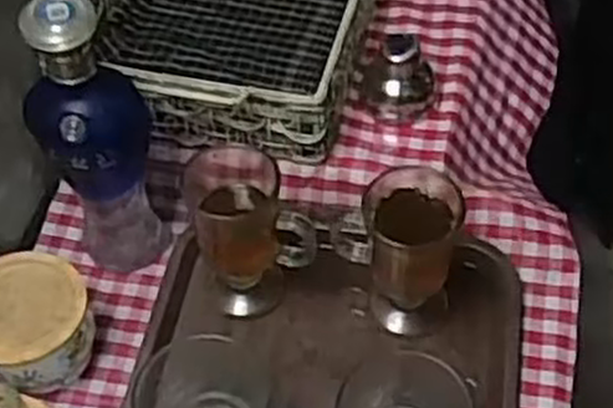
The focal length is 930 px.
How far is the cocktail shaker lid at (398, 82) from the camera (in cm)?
83.8
